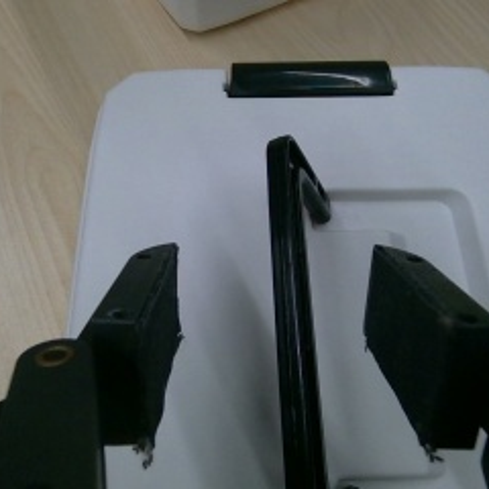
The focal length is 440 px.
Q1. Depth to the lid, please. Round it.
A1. approx. 0.17 metres

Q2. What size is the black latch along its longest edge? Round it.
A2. approx. 0.07 metres

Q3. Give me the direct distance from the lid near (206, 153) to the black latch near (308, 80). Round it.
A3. approx. 0.05 metres

